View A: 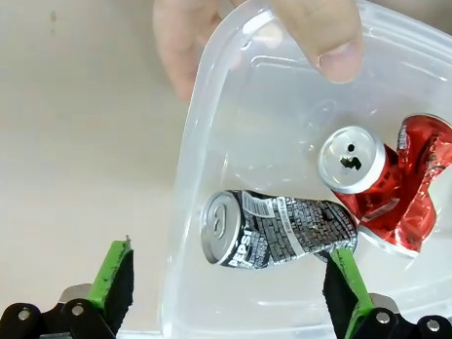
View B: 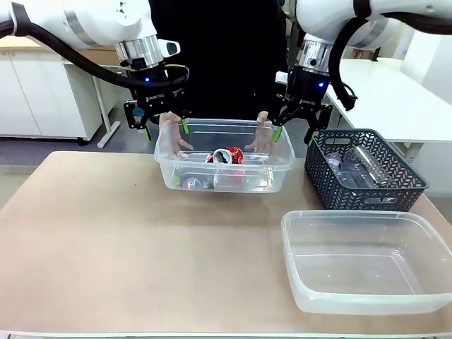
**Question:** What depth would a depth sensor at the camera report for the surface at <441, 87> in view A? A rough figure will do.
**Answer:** 14 inches

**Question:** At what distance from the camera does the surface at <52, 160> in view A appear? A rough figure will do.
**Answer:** 12 inches

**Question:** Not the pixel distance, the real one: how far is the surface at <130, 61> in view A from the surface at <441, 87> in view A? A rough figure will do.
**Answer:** 13 inches

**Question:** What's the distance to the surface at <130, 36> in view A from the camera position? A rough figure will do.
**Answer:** 11 inches

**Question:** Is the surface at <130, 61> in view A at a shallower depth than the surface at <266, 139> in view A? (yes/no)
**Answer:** yes

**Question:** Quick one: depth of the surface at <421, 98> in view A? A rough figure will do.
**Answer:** 14 inches

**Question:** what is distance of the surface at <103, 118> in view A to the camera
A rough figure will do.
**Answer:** 12 inches

